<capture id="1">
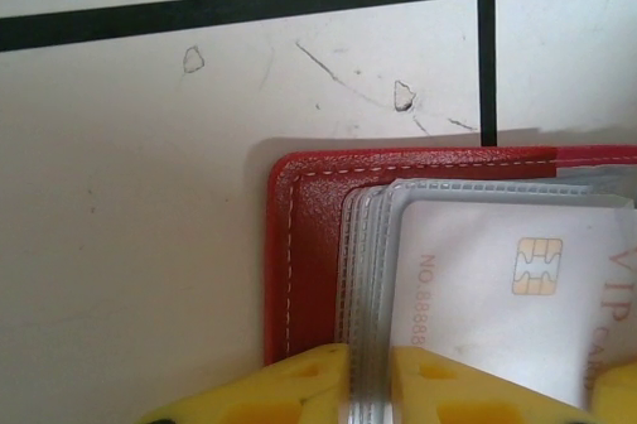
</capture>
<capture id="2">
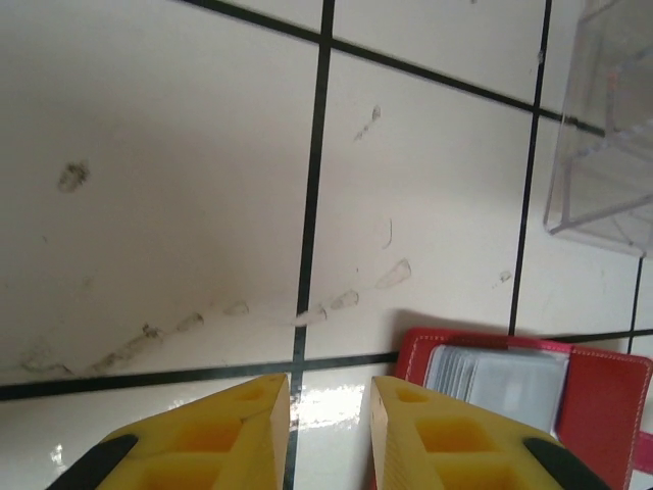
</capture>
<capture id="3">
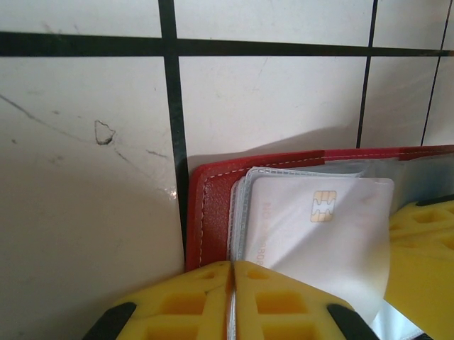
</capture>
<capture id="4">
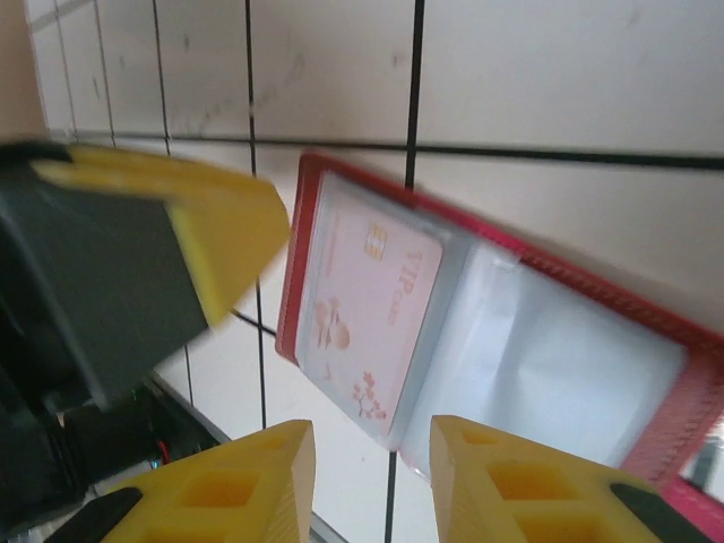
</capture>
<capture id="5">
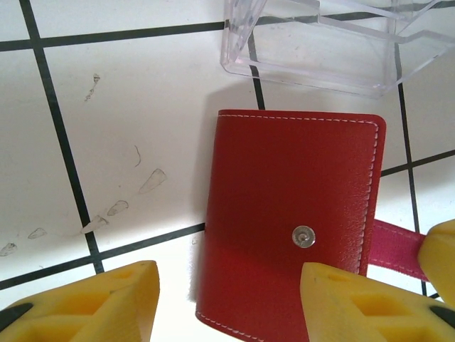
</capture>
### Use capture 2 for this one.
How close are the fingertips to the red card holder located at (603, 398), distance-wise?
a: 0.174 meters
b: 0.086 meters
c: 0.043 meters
a

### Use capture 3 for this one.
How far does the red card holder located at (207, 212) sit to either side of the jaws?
Left: 0.007 meters

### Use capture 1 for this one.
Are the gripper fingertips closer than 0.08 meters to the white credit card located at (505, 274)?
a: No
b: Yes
b

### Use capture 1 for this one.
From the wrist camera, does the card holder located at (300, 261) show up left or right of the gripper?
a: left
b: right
a

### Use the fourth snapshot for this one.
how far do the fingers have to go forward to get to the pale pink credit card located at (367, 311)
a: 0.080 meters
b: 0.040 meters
a

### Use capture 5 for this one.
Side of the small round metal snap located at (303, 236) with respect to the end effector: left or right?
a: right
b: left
a

